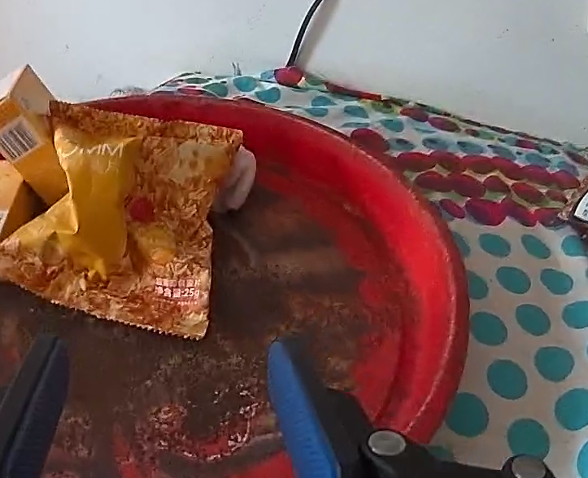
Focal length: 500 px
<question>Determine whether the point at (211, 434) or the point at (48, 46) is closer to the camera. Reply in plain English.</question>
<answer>Comparing how far the point at (211, 434) and the point at (48, 46) are from the camera, the nearer is the point at (211, 434).</answer>
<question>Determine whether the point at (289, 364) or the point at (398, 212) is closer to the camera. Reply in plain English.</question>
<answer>Comparing how far the point at (289, 364) and the point at (398, 212) are from the camera, the nearer is the point at (289, 364).</answer>
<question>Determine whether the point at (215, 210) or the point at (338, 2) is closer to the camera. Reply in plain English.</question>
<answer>Comparing how far the point at (215, 210) and the point at (338, 2) are from the camera, the nearer is the point at (215, 210).</answer>
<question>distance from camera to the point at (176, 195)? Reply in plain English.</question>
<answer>The distance from the camera to the point at (176, 195) comes out to 26.9 centimetres.</answer>
